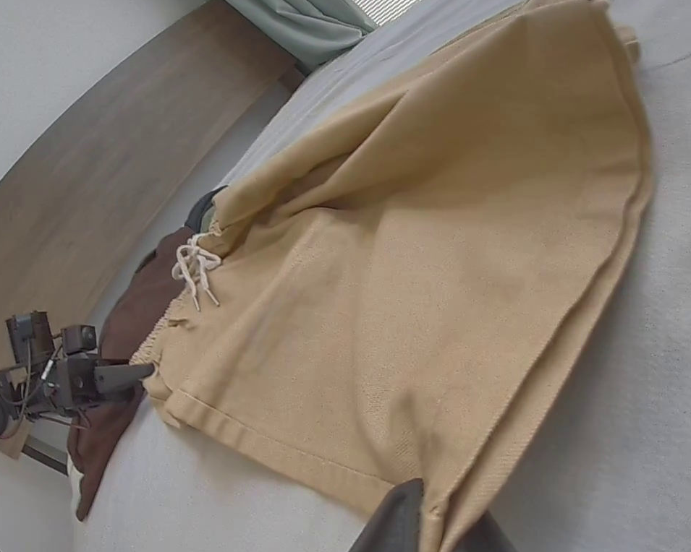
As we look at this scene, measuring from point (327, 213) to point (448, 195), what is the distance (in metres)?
0.090

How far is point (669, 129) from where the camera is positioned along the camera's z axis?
0.099 meters

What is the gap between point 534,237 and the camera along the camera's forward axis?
11.3cm

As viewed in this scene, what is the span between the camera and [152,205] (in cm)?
100.4

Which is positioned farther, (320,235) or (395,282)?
(320,235)

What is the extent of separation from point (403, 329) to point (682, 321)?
0.293 feet

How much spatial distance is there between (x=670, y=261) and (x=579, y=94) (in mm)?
66

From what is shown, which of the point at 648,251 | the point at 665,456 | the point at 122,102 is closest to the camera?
the point at 665,456

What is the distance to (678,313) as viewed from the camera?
71mm

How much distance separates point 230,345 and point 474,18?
44.4 cm

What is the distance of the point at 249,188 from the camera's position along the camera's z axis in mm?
287

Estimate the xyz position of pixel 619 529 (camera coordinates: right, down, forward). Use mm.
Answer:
(56, 55, 56)

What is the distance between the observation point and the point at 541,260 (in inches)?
4.14

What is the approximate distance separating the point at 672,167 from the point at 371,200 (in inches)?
5.89

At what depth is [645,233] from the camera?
0.088m

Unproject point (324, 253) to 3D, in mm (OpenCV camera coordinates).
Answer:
(-11, -12, 203)

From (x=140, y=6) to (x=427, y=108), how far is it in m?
1.415

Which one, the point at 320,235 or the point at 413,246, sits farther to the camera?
the point at 320,235

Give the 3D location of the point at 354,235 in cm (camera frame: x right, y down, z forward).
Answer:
(0.4, -2.2, 20.5)

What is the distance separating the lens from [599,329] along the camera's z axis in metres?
0.083

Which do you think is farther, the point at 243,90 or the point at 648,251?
the point at 243,90

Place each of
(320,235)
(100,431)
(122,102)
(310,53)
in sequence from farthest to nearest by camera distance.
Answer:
1. (310,53)
2. (122,102)
3. (100,431)
4. (320,235)

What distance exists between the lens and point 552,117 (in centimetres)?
11.8
